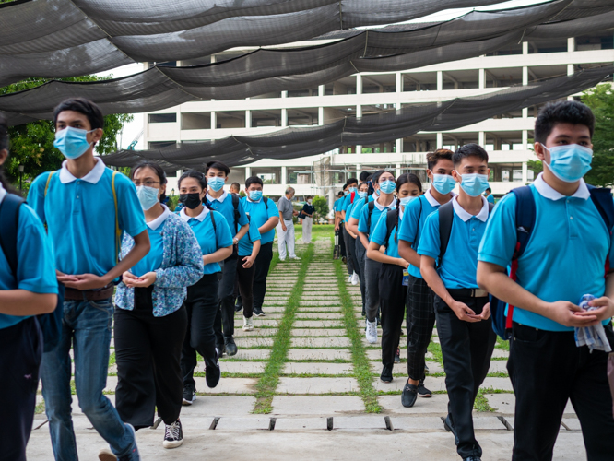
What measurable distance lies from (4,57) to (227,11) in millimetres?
2768

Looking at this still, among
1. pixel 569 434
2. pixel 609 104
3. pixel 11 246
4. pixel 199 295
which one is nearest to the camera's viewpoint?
pixel 11 246

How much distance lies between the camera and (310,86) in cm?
941

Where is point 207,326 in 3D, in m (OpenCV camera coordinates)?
(-0.78, 0.76, 5.10)

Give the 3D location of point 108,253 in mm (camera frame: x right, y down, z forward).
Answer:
(-1034, 118, 3355)

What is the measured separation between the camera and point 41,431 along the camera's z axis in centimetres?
439

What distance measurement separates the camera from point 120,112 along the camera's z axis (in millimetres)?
9820

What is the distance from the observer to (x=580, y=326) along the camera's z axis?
2.46m

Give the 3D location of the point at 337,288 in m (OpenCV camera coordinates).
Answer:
(0.59, 1.10, 12.26)

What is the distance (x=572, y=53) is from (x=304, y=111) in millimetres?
21399

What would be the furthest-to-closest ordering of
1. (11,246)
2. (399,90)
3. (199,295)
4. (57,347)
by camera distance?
(399,90), (199,295), (57,347), (11,246)

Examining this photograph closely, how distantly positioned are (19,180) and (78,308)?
22062mm

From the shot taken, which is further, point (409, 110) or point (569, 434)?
point (409, 110)

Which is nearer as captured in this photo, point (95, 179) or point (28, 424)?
point (28, 424)

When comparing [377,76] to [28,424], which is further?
[377,76]

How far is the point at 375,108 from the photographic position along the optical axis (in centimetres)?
5209

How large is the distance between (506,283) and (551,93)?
10482 millimetres

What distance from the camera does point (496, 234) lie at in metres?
2.69

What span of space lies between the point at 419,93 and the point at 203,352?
47558 mm

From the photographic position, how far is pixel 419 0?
21.2 ft

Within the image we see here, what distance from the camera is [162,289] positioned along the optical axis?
155 inches

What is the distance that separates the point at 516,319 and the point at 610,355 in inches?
15.9

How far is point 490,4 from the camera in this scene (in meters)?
6.45
